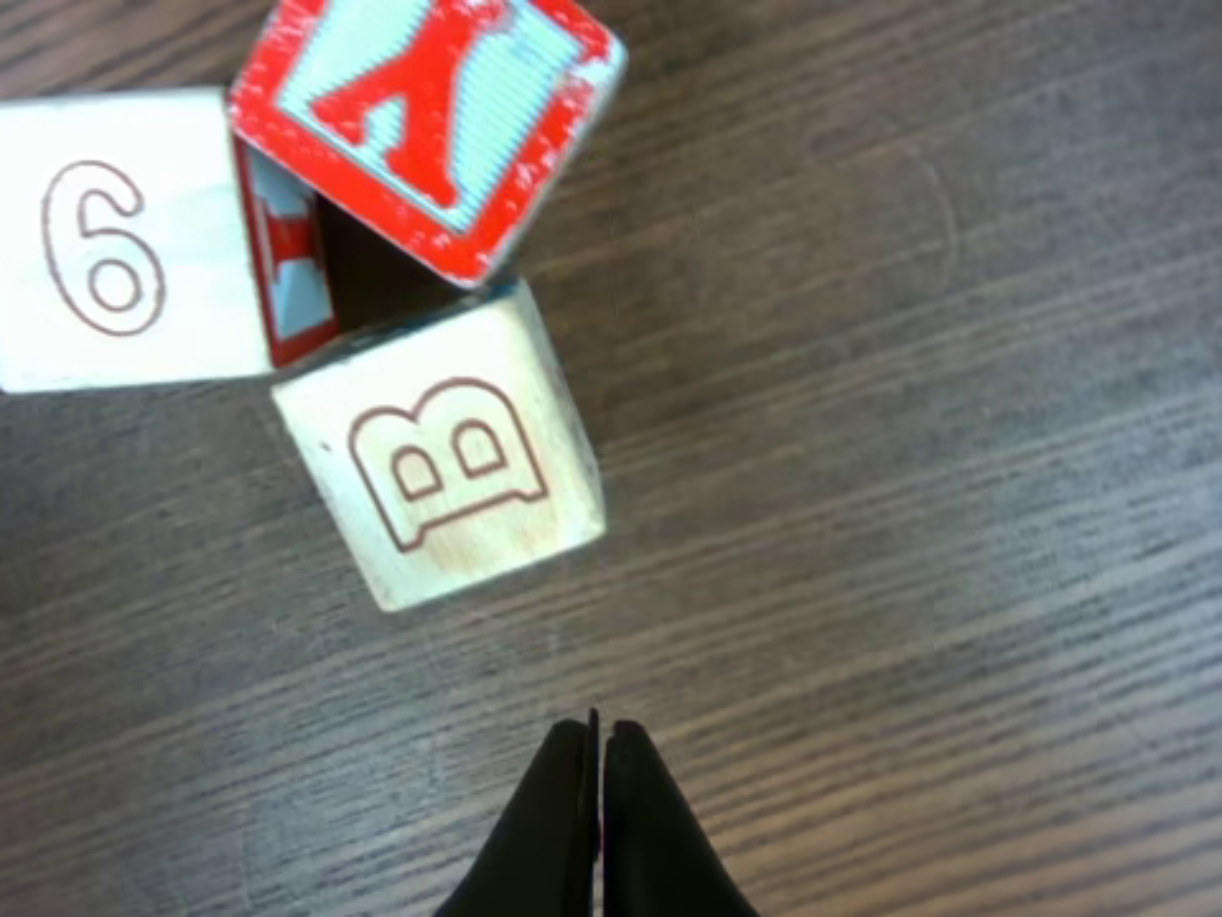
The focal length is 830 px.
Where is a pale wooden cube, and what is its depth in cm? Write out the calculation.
Position in the image: (436, 421)
Edges: (398, 333), (497, 574)
Span in pixels = √((497 − 398)² + (574 − 333)²) = 261 px
Physical span ≈ 3.0 cm
Distance = focal length × physical span / span in pixels = 830 × 3.0 / 261 = 9.5 cm
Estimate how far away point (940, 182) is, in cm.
11.6
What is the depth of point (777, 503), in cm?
12.9
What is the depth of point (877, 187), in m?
0.12
